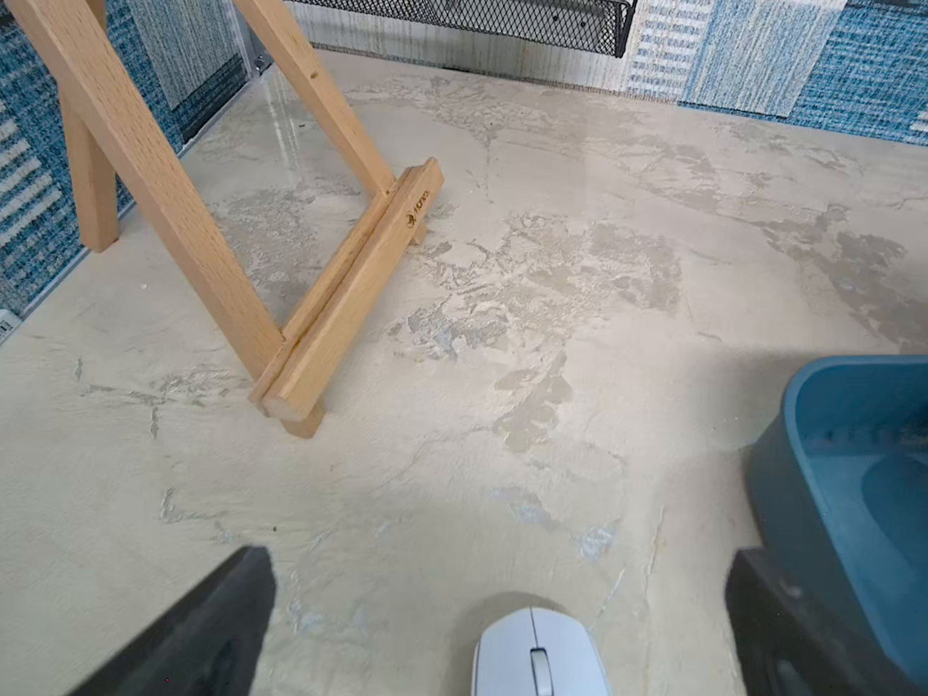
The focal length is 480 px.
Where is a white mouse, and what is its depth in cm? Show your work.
Pixel: (539, 687)
Opposite edges: (473, 673), (604, 673)
Apparent span = 604 - 473 = 131 px
Physical span ≈ 5.2 cm
Distance = focal length · physical span / apparent span = 480 · 5.2 / 131 = 19.1 cm
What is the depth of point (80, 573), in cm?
21.3
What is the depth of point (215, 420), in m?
0.26
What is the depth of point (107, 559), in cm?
21.7
